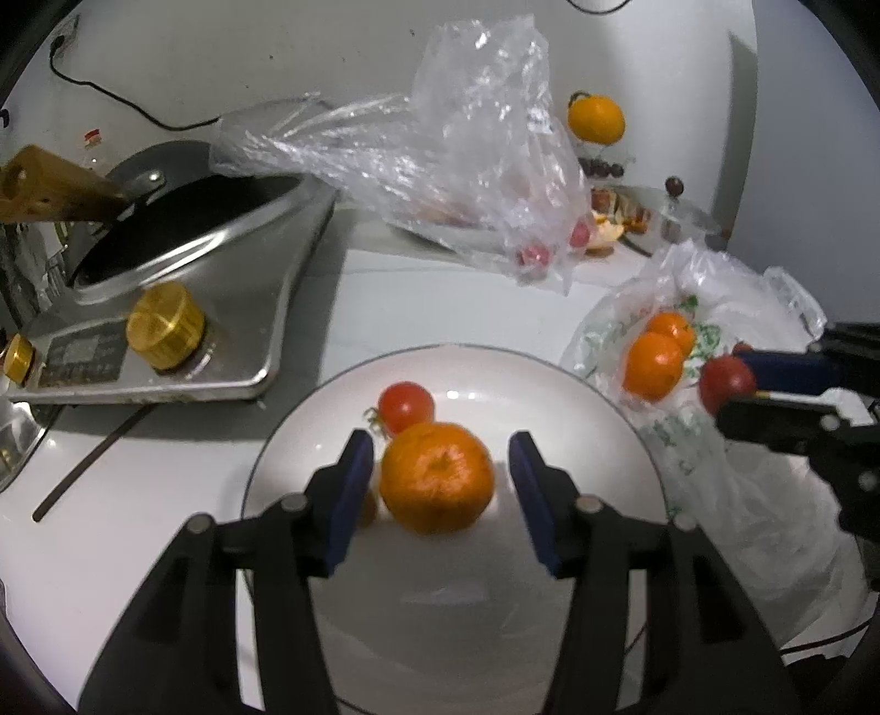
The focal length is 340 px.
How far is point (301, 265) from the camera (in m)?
0.17
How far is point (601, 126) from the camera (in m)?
0.39
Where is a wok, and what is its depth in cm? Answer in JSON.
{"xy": [183, 223], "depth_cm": 19.5}
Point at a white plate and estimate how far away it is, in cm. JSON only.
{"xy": [578, 407], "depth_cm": 15.8}
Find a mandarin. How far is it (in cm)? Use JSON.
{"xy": [438, 484], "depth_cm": 10.3}
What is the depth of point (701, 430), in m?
0.17
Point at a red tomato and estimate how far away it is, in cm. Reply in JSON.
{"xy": [407, 406], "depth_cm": 15.5}
